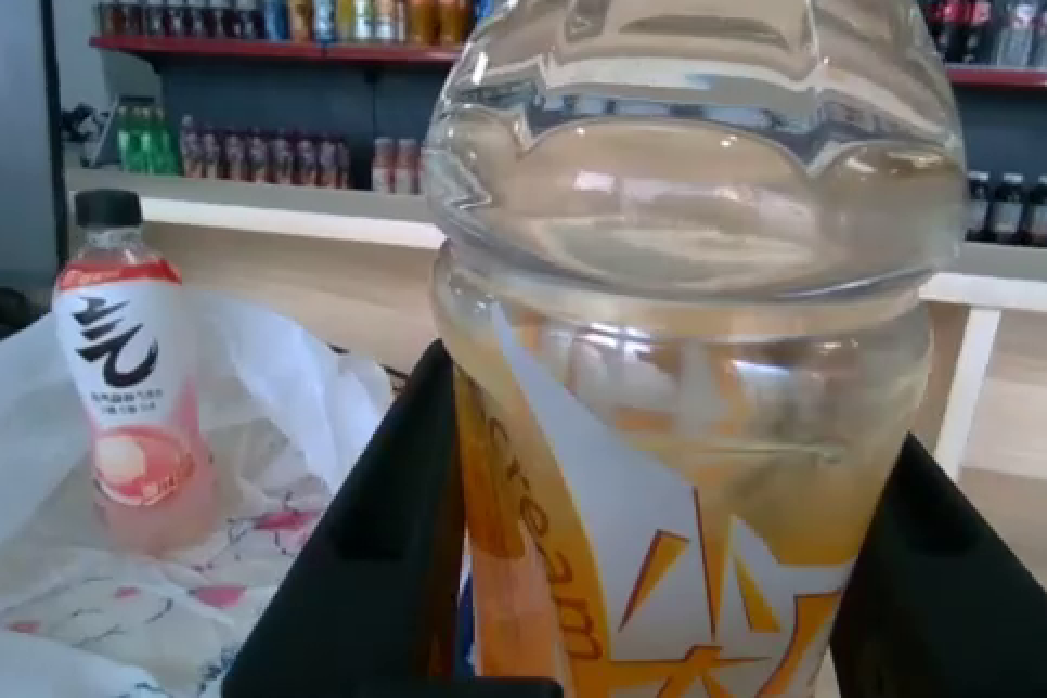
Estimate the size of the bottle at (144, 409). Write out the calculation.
True size ≈ 20.9 cm
Edge pixels: (94, 191), (177, 548)
Size in pixels = √((177 - 94)² + (548 - 191)²) = 367 px
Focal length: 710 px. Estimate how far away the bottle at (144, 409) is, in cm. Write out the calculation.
Distance = focal length · true size / size in pixels = 710 · 20.9 / 367 = 40.4 cm
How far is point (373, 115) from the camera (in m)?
1.98
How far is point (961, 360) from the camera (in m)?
0.44
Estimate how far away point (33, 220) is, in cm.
57.3
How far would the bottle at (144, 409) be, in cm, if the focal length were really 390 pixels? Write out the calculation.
Distance = focal length · true size / size in pixels = 390 · 20.9 / 367 = 22.2 cm
